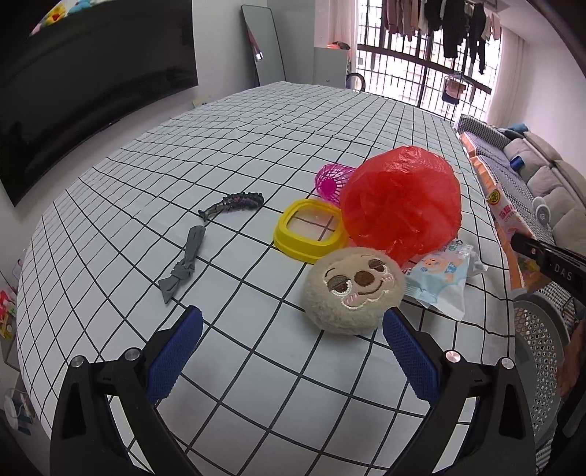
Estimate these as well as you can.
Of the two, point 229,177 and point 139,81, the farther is point 139,81.
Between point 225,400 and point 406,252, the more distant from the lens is point 406,252.
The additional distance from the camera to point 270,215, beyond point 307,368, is 101 mm.
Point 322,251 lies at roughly 194 mm from the camera.
